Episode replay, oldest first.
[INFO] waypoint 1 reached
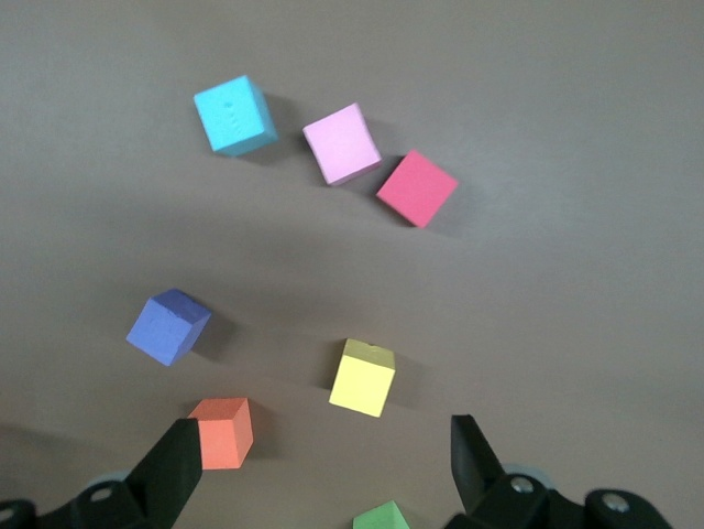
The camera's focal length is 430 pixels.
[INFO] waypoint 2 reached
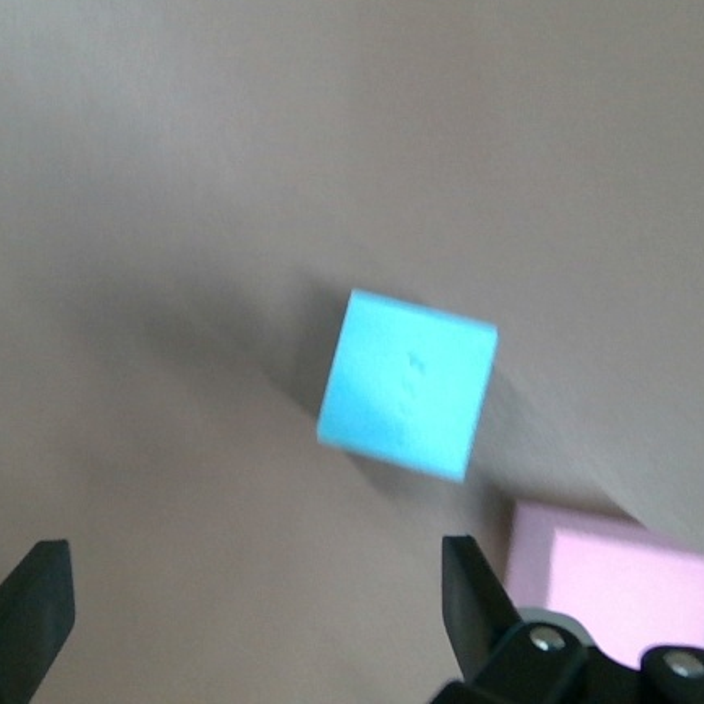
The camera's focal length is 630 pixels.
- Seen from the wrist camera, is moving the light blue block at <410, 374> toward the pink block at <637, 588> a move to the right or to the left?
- Right
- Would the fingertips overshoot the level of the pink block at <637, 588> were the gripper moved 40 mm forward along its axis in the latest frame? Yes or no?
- No
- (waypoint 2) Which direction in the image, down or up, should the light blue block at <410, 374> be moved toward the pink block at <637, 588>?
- Down
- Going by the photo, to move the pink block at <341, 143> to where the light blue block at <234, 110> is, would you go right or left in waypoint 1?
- Left
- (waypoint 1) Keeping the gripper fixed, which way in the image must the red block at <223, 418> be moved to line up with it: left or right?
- Right
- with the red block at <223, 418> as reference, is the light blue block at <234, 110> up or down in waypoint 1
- Up
